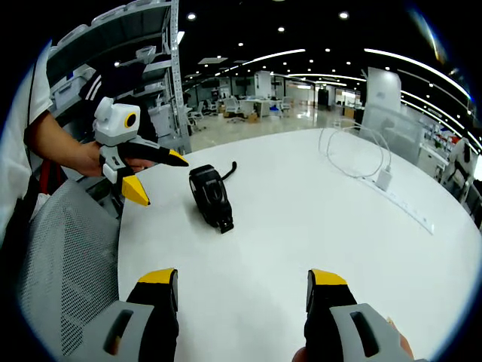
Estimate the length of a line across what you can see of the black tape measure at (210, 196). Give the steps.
Physical span ≈ 9.3 cm
Opposite edges: (209, 224), (213, 167)
Apparent span = √((213 − 209)² + (224 − 167)²) = 57 px
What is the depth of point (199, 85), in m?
4.543
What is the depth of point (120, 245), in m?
0.223
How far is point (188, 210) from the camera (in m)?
0.297
